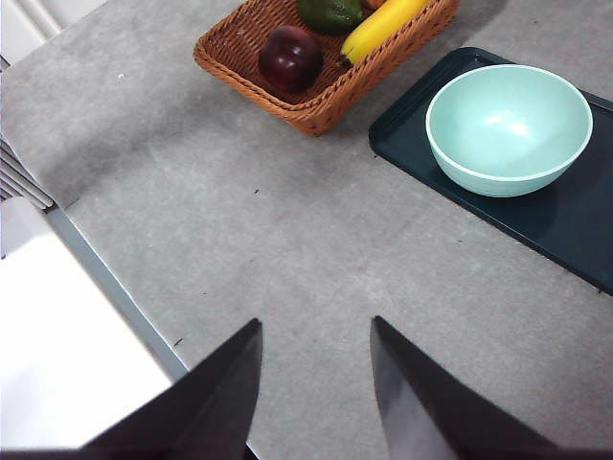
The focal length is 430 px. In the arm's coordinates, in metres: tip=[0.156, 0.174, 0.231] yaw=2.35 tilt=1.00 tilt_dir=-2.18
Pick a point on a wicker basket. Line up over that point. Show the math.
Wicker basket: pixel (316, 101)
Spot straight below the gripper: (391, 445)
Error right in the picture ≈ -0.034 m
Error up in the picture ≈ 0.263 m
Picture right, in the arm's axes = (cos(yaw), sin(yaw)) = (cos(2.35), sin(2.35)) = (-0.703, 0.711)
Picture up, in the arm's axes = (-sin(yaw), cos(yaw)) = (-0.711, -0.703)
Move = error right · picture right + error up · picture up = -0.034 · (-0.703, 0.711) + 0.263 · (-0.711, -0.703) = (-0.163, -0.209) m
New position = tip + move = (0.156, 0.174) + (-0.163, -0.209) = (-0.007, -0.035) m
Length of the move = √((-0.163)² + (-0.209)²) = 0.265 m
Lined up before moving (within 0.02 m)? 0.265 ≥ 0.02, so no
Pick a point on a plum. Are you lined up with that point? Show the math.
Plum: pixel (289, 57)
Spot straight below the gripper: (391, 445)
Error right in the picture ≈ -0.064 m
Error up in the picture ≈ 0.340 m
Picture right, in the arm's axes = (cos(yaw), sin(yaw)) = (cos(2.35), sin(2.35)) = (-0.703, 0.711)
Picture up, in the arm's axes = (-sin(yaw), cos(yaw)) = (-0.711, -0.703)
Move = error right · picture right + error up · picture up = -0.064 · (-0.703, 0.711) + 0.340 · (-0.711, -0.703) = (-0.197, -0.285) m
New position = tip + move = (0.156, 0.174) + (-0.197, -0.285) = (-0.041, -0.111) m
Length of the move = √((-0.197)² + (-0.285)²) = 0.346 m
Lined up (within 0.02 m)? 0.346 ≥ 0.02, so no
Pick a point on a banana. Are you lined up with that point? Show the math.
Banana: pixel (388, 23)
Spot straight below the gripper: (391, 445)
Error right in the picture ≈ 0.037 m
Error up in the picture ≈ 0.366 m
Picture right, in the arm's axes = (cos(yaw), sin(yaw)) = (cos(2.35), sin(2.35)) = (-0.703, 0.711)
Picture up, in the arm's axes = (-sin(yaw), cos(yaw)) = (-0.711, -0.703)
Move = error right · picture right + error up · picture up = 0.037 · (-0.703, 0.711) + 0.366 · (-0.711, -0.703) = (-0.286, -0.231) m
New position = tip + move = (0.156, 0.174) + (-0.286, -0.231) = (-0.130, -0.057) m
Length of the move = √((-0.286)² + (-0.231)²) = 0.368 m
Lined up (within 0.02 m)? 0.368 ≥ 0.02, so no
